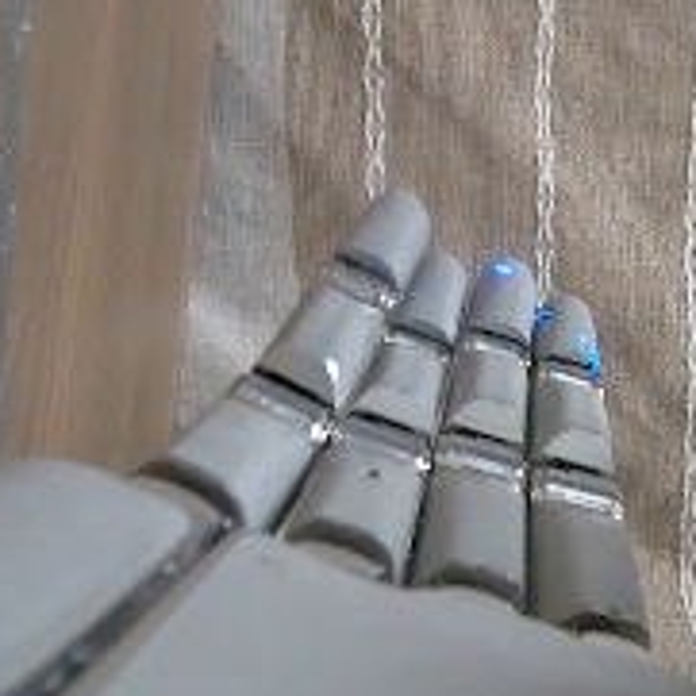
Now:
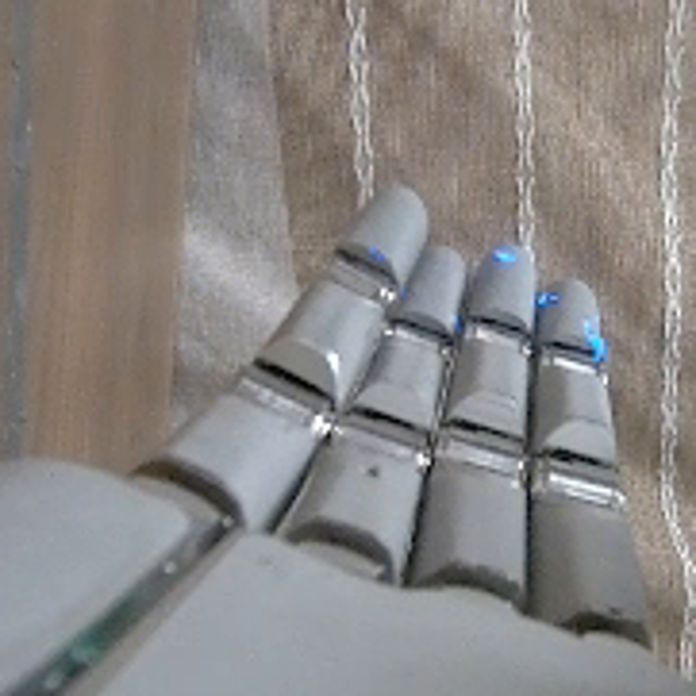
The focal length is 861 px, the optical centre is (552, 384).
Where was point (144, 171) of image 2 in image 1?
[146, 243]
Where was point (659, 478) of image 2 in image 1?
[679, 564]
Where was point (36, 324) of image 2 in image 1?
[14, 417]
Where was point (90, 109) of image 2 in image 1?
[86, 185]
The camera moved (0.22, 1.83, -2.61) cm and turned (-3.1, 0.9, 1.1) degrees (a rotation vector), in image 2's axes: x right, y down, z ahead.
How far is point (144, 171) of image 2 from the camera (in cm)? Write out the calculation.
In image 1: (146, 243)
Lens distortion: small, but non-square pixels can throw off triangulation
Depth ≈ 42.5 cm
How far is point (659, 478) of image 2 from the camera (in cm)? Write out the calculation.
In image 1: (679, 564)
Lens distortion: small, but non-square pixels can throw off triangulation
Depth ≈ 65.2 cm
